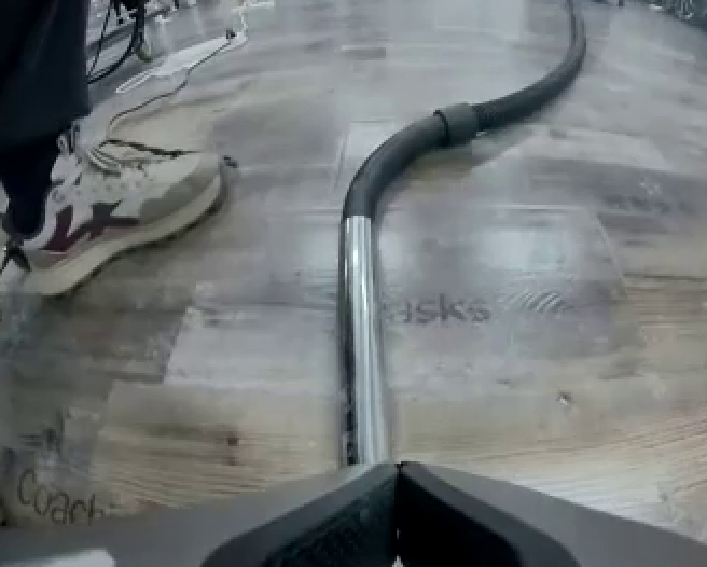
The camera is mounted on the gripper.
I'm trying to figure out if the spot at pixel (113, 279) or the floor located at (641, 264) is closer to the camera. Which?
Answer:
The closer one is the floor located at (641, 264).
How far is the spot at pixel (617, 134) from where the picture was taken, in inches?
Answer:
It's about 15.4 in away.
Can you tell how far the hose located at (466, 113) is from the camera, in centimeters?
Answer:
It's 35.5 cm away.
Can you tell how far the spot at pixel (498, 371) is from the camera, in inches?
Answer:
About 8.1 in.
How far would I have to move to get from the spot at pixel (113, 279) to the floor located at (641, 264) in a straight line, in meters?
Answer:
0.536 m or so.
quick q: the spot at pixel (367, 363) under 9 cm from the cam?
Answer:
No.
